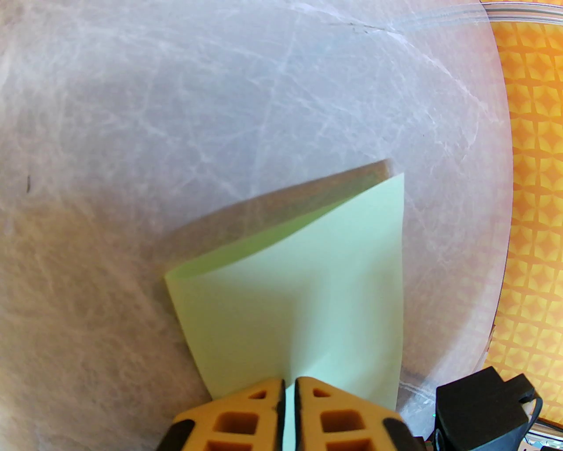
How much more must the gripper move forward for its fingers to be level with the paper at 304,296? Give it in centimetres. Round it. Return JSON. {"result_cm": 1}
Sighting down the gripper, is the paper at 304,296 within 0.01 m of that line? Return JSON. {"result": false}
